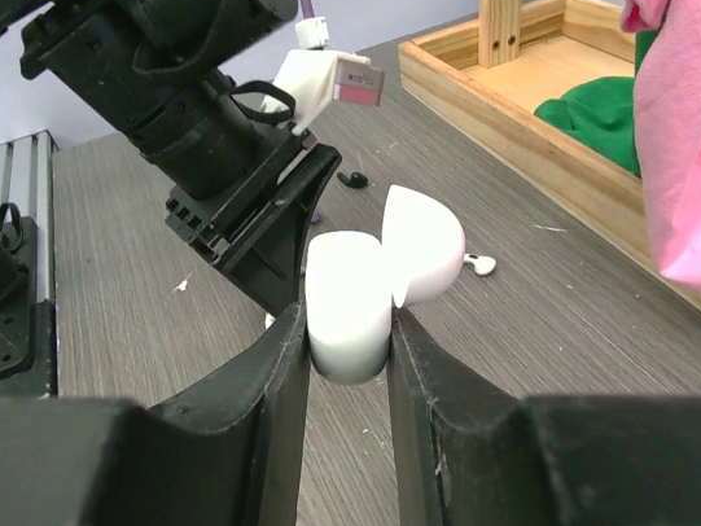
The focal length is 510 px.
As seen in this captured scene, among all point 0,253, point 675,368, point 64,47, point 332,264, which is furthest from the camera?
point 0,253

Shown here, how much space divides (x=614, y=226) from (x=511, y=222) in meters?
0.07

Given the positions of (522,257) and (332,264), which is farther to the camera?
(522,257)

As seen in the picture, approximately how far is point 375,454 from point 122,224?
33.2 centimetres

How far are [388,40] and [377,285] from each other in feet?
2.18

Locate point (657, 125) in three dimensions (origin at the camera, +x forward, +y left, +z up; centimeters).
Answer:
(22.3, -13.7, 6.2)

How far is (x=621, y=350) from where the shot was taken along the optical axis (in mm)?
307

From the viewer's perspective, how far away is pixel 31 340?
0.38 metres

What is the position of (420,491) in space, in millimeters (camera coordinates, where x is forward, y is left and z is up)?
(66, -9, -30)

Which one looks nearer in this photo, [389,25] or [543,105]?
[543,105]

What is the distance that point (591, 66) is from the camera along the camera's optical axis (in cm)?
55.6

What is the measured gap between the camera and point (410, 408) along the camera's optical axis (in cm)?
8.1

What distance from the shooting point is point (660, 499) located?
30 millimetres

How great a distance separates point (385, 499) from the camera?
26.6 centimetres

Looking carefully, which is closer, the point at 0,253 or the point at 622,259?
the point at 622,259

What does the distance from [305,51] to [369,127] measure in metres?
0.23

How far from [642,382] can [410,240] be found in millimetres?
242

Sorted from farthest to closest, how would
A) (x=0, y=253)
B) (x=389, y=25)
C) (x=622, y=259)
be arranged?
(x=389, y=25), (x=0, y=253), (x=622, y=259)

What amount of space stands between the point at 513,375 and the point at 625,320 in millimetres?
84

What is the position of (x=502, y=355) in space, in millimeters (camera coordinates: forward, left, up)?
(317, -95, -58)

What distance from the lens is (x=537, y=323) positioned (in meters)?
0.33

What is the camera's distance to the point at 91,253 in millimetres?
455

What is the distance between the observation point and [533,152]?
0.41 m
